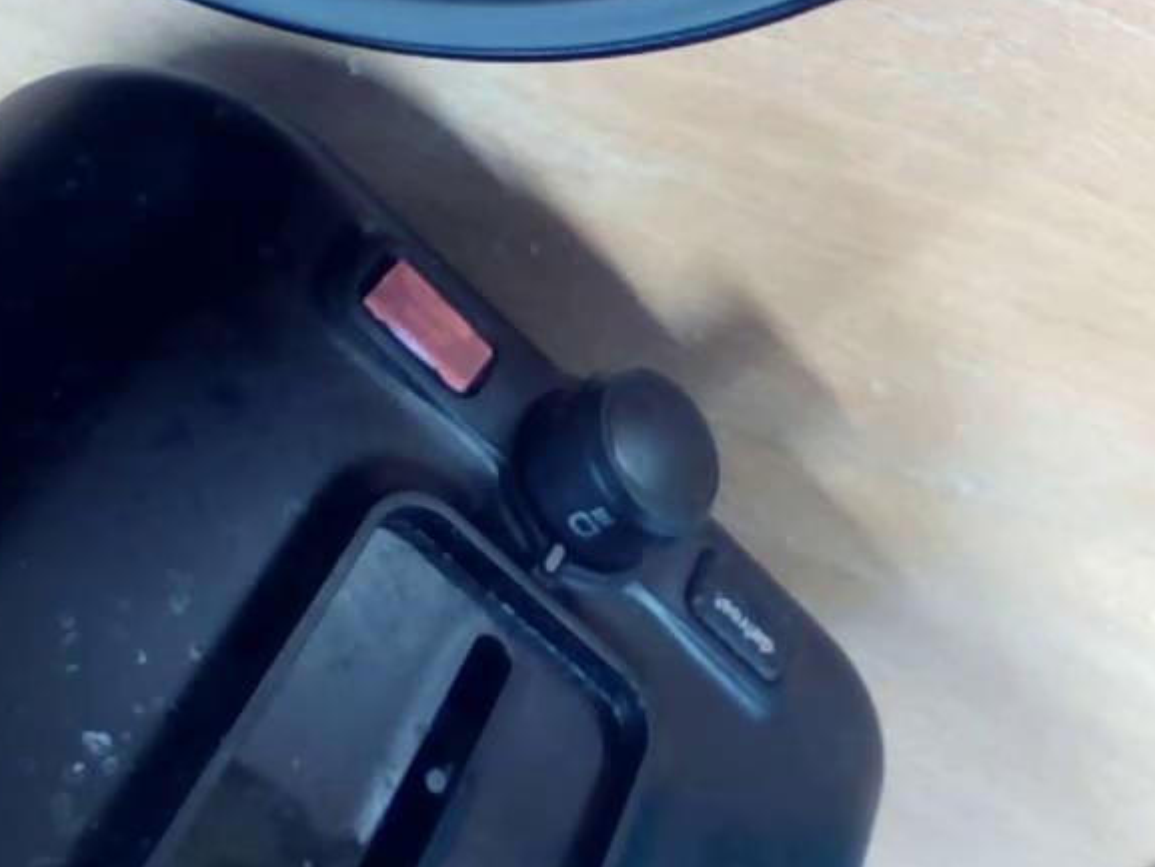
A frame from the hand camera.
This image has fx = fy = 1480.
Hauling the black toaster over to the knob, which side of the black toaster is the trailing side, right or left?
left
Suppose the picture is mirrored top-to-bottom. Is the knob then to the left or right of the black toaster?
right
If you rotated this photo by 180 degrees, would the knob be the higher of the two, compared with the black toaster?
no
